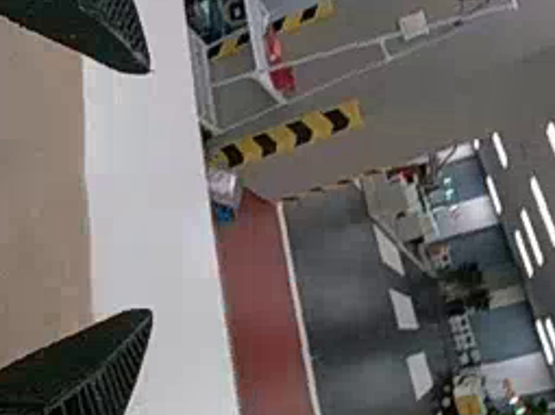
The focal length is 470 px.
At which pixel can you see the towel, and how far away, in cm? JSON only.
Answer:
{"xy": [16, 192], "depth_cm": 33.7}

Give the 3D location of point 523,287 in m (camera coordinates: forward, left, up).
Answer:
(13.728, -7.531, -2.489)

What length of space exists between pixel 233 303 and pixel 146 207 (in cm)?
199.1

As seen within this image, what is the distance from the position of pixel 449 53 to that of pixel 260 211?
1.508 meters

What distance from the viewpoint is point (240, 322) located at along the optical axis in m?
2.388

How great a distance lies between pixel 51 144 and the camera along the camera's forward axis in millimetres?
375

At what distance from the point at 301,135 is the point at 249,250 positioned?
2.566 ft

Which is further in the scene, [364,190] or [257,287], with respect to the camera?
[364,190]

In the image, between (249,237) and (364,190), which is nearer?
(249,237)

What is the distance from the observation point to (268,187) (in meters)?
2.871

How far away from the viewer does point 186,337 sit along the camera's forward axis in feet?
1.494

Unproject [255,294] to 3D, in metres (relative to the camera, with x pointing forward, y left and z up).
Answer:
(2.657, 0.111, -0.477)

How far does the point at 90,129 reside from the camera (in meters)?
0.421

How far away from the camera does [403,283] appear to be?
788.4 centimetres

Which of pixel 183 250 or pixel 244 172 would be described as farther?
pixel 244 172

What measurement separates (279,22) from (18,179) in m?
2.382

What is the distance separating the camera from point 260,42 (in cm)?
214.4

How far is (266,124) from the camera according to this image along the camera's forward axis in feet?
7.753
